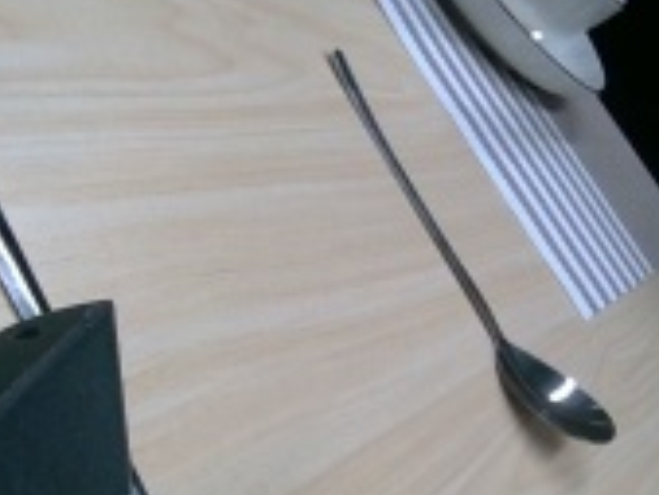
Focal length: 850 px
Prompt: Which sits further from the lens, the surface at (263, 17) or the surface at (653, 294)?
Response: surface at (653, 294)

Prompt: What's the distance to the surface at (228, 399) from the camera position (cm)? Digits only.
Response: 19.9

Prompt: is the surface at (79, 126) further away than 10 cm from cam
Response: yes

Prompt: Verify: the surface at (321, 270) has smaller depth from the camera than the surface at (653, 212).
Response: yes

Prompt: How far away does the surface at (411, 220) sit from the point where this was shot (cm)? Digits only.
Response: 31.4

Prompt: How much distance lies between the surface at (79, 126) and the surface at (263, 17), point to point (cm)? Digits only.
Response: 12.5

